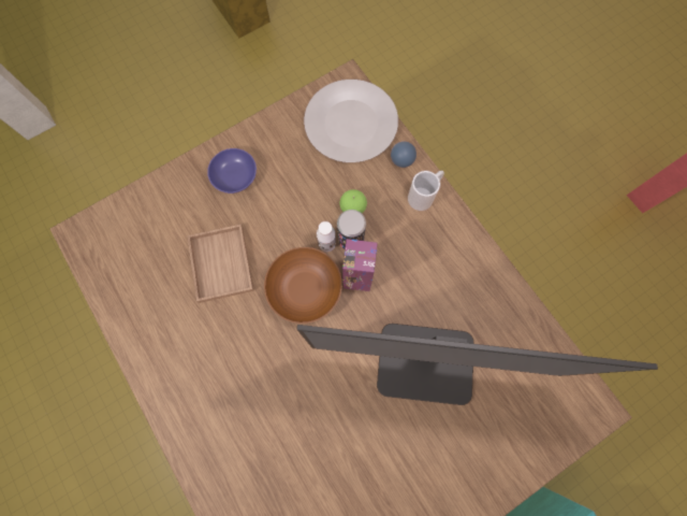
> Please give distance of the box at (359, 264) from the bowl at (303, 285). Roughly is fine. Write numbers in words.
twenty-three centimetres
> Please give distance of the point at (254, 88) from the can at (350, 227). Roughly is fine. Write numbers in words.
one hundred fifty-six centimetres
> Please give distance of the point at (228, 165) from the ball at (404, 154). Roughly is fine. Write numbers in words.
forty-six centimetres
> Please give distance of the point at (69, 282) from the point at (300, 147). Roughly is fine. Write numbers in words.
one hundred forty-three centimetres
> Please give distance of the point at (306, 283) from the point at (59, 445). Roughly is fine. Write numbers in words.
one hundred forty-seven centimetres
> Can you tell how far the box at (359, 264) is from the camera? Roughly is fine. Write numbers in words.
ninety-seven centimetres
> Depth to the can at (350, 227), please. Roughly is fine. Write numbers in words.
one hundred seven centimetres
